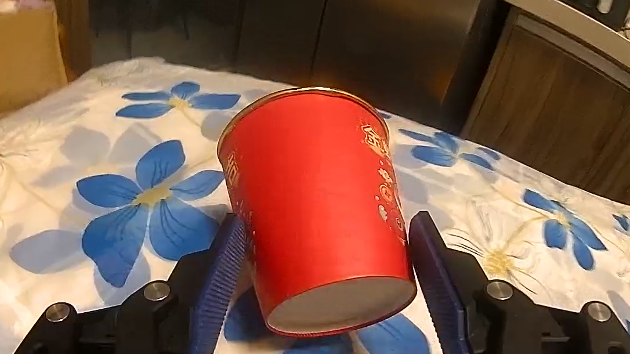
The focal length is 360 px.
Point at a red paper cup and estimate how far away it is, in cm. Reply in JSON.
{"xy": [305, 159], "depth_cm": 12.3}
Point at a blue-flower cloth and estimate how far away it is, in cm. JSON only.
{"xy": [79, 199], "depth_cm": 16.4}
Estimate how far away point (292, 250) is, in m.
0.105
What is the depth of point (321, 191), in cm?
11.5
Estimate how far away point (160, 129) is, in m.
0.245
